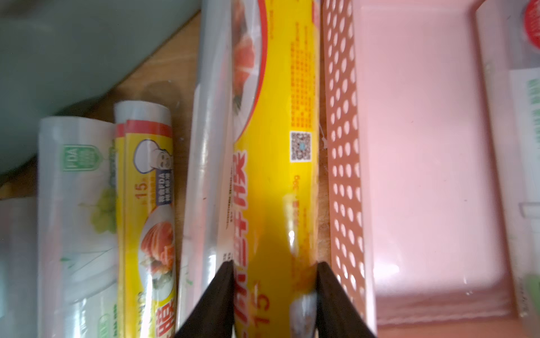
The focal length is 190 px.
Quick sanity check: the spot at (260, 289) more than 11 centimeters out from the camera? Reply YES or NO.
NO.
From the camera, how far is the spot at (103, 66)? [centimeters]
15.1 centimeters or so.
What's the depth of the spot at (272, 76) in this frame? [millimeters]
It's 76 millimeters away.
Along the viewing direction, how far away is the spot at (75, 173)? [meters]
The spot at (75, 173) sits about 0.133 meters away.
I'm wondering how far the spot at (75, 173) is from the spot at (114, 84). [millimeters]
Around 87 millimeters.
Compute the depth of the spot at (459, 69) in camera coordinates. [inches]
Around 7.9 inches.
